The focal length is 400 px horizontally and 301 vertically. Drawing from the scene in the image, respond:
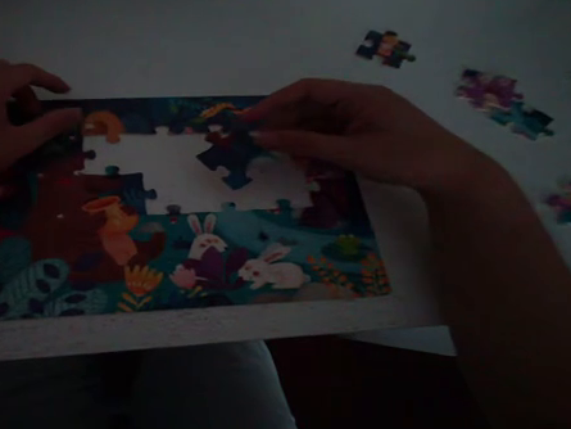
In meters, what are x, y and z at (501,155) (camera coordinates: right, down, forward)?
(0.175, -0.068, 0.433)

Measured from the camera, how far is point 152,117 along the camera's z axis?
0.32 m

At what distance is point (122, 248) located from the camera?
0.27 meters

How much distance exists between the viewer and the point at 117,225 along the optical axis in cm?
27.4

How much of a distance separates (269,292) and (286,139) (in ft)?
0.48

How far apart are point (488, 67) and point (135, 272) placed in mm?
416

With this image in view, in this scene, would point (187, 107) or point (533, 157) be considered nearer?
point (187, 107)

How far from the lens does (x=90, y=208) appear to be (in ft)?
0.88

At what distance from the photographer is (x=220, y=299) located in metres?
0.29

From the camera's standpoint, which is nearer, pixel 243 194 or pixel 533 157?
pixel 243 194

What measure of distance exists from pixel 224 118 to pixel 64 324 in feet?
0.82

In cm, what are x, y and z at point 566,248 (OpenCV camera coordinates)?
(21.4, 3.6, 42.3)

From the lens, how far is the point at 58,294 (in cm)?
24.2

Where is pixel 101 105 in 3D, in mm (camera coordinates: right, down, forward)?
(-147, -122, 302)

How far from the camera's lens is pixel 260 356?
44.8 centimetres

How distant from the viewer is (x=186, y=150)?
12.56 inches

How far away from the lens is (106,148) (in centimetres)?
29.1

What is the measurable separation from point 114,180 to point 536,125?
38.4 centimetres

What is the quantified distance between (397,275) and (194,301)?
0.16 metres

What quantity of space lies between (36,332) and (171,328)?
0.09 m
